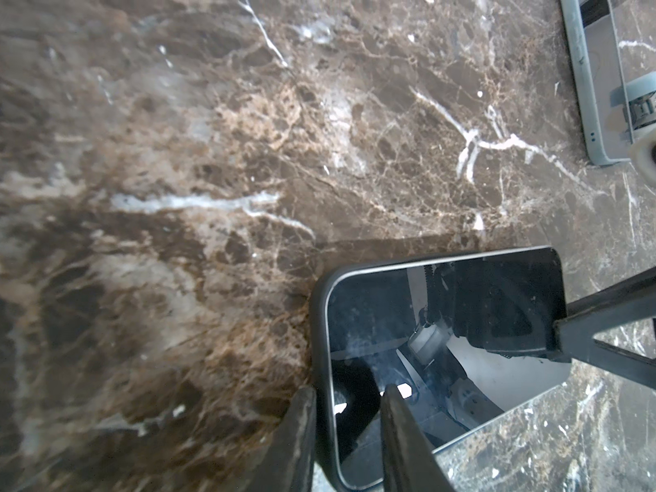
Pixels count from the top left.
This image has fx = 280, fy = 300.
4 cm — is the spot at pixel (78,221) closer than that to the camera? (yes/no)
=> no
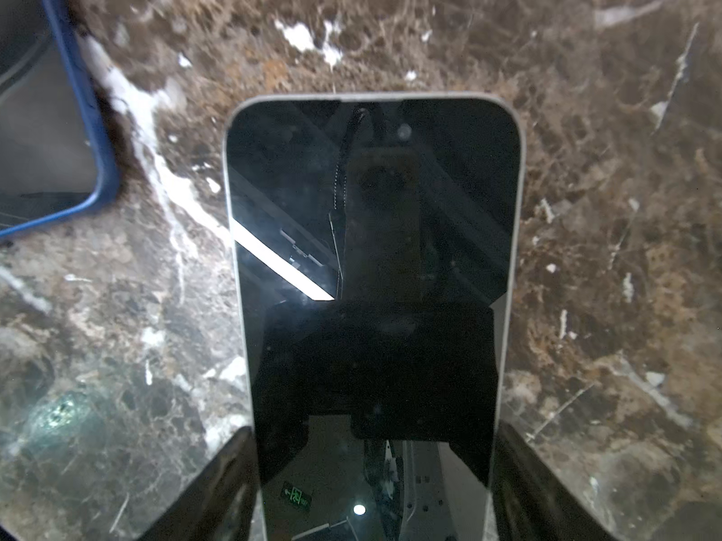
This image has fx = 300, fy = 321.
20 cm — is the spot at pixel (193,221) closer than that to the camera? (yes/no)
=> yes
